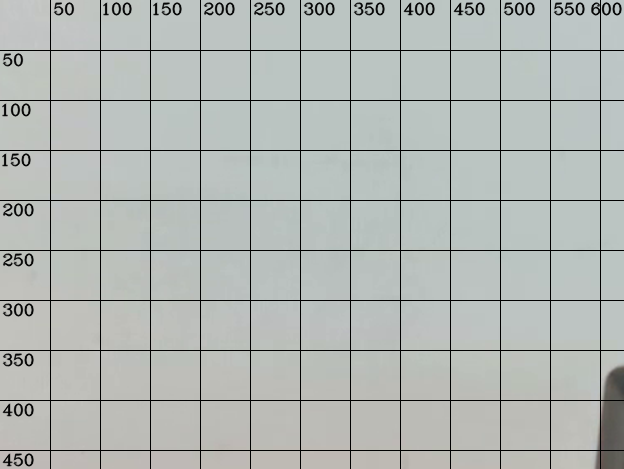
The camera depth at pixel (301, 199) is 25.1 cm.
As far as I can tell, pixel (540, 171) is 26.0 cm from the camera.
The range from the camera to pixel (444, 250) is 26.1 cm.
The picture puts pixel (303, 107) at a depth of 24.6 cm.
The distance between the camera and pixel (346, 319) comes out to 26.0 cm.
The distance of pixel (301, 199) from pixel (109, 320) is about 5.6 cm.
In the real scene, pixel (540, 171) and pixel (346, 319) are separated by 6.4 cm, point to point.
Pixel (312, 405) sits 26.7 cm from the camera.
